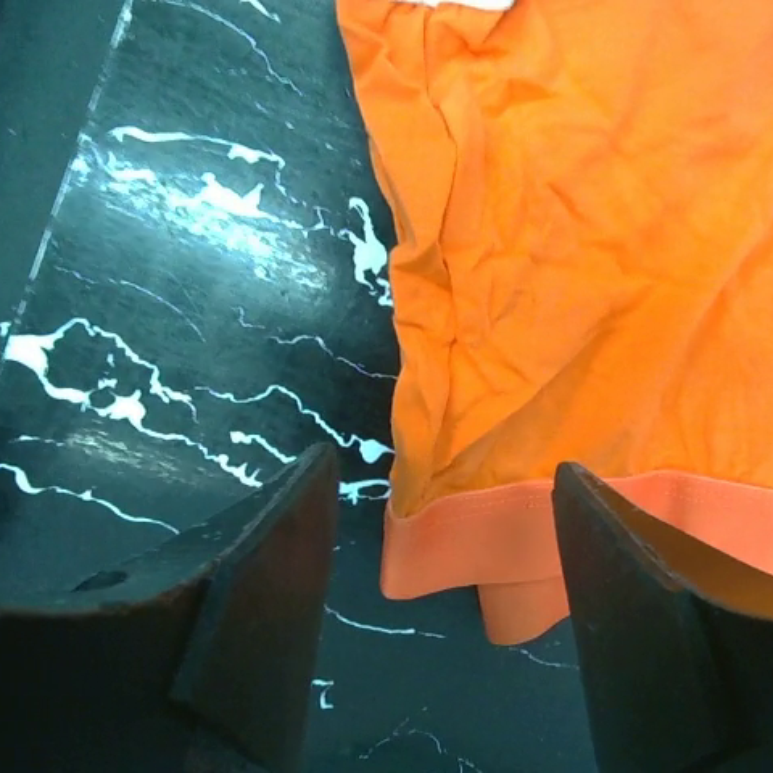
Would you say the fabric at (673, 256) sits to the left of the claw? Answer in JSON.
Answer: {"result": false}
Locate the fabric at (673, 256) first; is the orange hem at (491, 540) on its left or right side in the image? Answer in JSON.
Answer: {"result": "left"}
Which way, up or down in the image, would the fabric at (673, 256) have to slide to end up at the orange hem at (491, 540)? Answer in JSON.
Answer: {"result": "down"}
Does moving the gripper forward 90 millimeters result in the fingertips passing the fabric at (673, 256)? Answer in JSON.
Answer: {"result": true}
